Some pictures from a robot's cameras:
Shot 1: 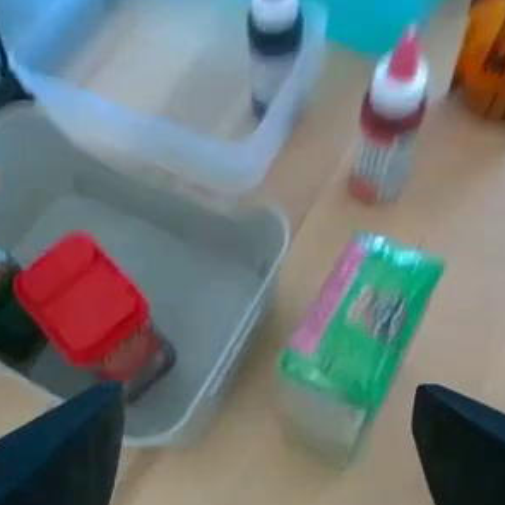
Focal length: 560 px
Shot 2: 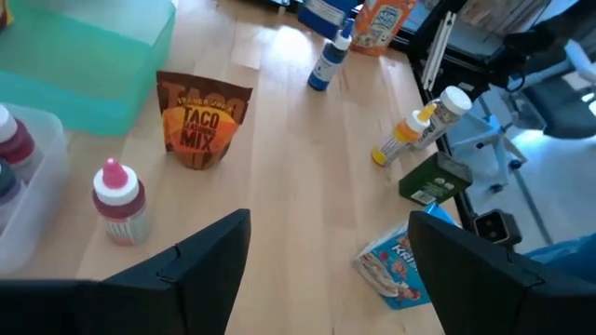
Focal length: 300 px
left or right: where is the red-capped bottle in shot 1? Right
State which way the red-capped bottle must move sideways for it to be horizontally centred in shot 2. Right
